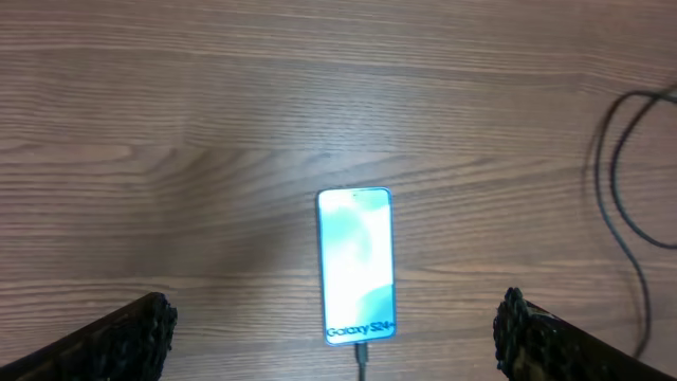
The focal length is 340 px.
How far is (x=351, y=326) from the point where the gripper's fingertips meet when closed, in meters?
0.276

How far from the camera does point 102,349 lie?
0.069 m

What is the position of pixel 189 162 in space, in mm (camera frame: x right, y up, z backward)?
(-142, 27, -325)

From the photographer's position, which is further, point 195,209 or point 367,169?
point 367,169

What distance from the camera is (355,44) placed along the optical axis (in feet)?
1.151

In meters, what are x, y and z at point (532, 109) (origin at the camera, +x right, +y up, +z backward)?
(0.221, 0.093, -0.391)

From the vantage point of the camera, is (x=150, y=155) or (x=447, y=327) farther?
(x=447, y=327)

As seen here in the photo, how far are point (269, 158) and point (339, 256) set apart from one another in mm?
120

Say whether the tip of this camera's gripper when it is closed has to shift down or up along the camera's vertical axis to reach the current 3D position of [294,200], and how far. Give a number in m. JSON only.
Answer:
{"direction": "up", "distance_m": 0.024}

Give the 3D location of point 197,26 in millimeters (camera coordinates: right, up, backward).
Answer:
(-134, 155, -323)

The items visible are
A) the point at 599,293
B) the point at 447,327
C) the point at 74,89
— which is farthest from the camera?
the point at 599,293

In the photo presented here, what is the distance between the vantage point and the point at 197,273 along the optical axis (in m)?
0.330

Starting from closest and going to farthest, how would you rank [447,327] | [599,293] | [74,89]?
1. [74,89]
2. [447,327]
3. [599,293]

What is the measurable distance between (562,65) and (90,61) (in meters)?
0.493

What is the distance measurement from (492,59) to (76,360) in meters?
0.423

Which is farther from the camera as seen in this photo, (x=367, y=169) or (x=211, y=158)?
(x=367, y=169)

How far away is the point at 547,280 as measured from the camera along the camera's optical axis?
40.2cm

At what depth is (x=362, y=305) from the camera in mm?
352

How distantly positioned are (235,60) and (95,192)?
177 mm

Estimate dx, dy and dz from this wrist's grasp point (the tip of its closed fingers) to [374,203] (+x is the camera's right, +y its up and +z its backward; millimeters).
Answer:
(37, 21, -255)

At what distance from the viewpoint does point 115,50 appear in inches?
12.22

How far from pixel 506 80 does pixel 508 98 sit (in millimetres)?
20

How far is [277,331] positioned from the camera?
346 mm

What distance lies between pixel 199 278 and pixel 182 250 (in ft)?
0.105

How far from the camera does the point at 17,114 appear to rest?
298 mm

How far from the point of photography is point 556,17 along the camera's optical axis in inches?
15.46

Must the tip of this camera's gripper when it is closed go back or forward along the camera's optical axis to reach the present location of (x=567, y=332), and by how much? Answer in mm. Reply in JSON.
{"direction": "back", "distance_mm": 23}
